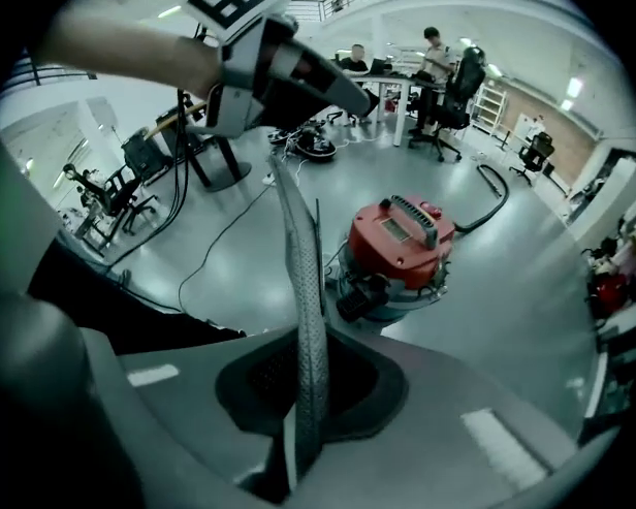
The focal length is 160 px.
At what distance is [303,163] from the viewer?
4.194 feet

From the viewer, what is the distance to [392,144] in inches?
55.99

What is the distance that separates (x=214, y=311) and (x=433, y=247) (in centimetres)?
87.7

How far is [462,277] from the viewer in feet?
2.002

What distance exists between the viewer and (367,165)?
3.848ft

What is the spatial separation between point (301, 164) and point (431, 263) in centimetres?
135.8

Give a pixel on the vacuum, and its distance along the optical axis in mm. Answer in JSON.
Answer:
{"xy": [400, 242], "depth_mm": 268}

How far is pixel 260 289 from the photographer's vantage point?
703 mm

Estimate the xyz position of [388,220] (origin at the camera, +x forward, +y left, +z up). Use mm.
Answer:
(300, -147, 70)

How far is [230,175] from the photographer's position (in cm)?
131.8

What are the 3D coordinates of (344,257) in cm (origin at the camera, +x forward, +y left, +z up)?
(37.1, -6.4, -0.8)

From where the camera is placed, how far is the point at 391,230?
0.284m

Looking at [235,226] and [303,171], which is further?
[303,171]

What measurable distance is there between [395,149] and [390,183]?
732 mm

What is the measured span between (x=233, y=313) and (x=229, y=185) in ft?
3.731

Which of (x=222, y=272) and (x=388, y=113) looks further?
(x=388, y=113)

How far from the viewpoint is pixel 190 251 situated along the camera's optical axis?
86.4 centimetres

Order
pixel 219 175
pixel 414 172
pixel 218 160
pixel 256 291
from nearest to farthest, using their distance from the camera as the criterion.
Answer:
pixel 256 291
pixel 414 172
pixel 219 175
pixel 218 160
